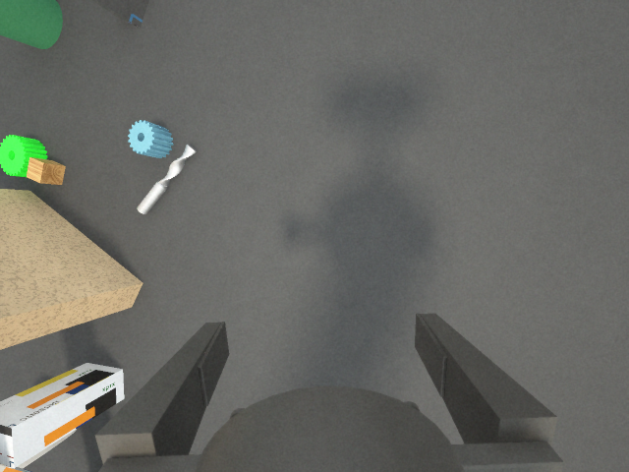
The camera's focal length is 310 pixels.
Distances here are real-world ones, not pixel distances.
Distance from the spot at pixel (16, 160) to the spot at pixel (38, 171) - 34 mm
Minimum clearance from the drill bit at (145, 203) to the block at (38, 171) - 107 mm
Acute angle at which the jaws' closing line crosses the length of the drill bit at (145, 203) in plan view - 41°
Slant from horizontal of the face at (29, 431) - 90°
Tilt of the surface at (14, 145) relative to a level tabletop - 0°
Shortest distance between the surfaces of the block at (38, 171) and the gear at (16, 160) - 6 mm
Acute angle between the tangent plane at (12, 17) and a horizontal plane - 84°
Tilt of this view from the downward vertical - 18°
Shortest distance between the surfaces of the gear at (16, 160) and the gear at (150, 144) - 131 mm
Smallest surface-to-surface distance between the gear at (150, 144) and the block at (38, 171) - 107 mm
